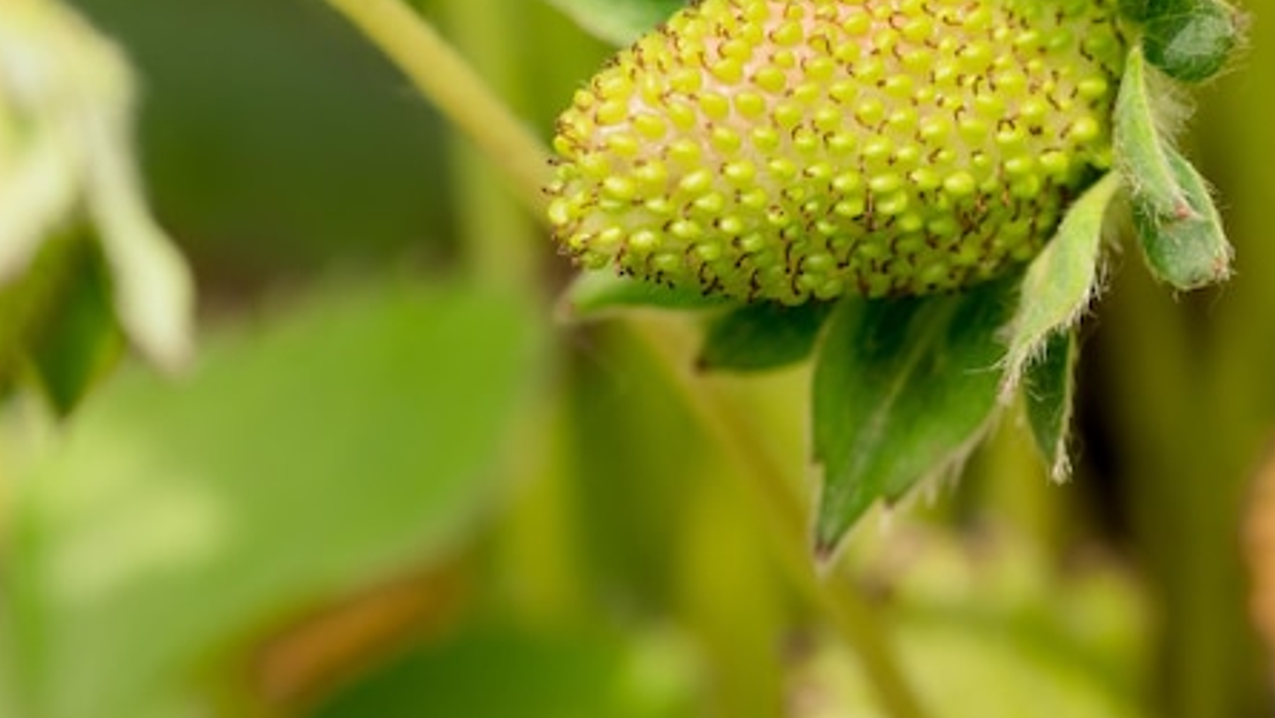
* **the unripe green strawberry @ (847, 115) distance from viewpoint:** 14.2cm
